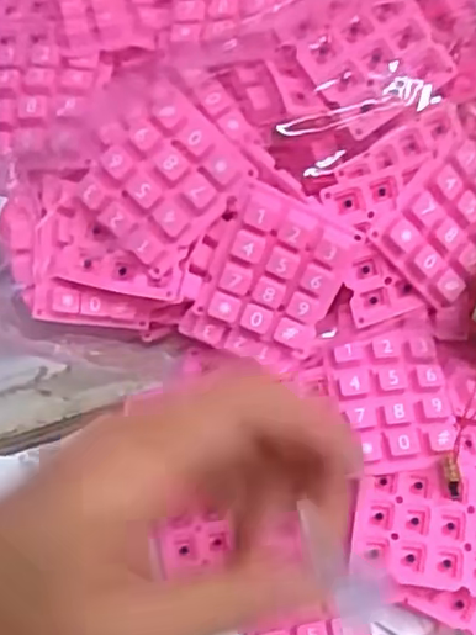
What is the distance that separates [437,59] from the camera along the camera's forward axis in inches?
12.19

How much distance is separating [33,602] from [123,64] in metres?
0.231

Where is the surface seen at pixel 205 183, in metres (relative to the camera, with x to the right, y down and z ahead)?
(-0.012, -0.051, 0.309)

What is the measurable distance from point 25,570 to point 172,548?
0.129 feet

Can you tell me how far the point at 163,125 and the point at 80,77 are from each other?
5.5cm

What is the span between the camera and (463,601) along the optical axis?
0.941ft

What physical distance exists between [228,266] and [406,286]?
7.7 centimetres

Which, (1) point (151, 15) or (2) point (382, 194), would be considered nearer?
(2) point (382, 194)

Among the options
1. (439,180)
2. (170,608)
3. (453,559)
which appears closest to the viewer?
(170,608)

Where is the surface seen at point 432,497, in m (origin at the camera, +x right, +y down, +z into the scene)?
(0.077, 0.071, 0.296)

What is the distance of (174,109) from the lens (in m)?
0.314

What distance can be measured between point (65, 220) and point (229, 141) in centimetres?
7.7

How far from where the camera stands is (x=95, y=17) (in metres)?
0.355

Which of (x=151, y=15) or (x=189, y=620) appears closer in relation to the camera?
(x=189, y=620)

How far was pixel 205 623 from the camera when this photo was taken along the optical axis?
0.209 metres

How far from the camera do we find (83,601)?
0.203m

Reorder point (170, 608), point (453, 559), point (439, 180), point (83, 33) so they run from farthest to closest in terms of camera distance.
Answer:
point (83, 33), point (439, 180), point (453, 559), point (170, 608)

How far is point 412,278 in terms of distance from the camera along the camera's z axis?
1.045ft

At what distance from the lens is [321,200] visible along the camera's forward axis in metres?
0.312

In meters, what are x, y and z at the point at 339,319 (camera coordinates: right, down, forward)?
(0.045, 0.001, 0.336)

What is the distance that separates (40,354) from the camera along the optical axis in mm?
366

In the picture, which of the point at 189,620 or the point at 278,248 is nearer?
the point at 189,620

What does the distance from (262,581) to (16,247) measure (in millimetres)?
183
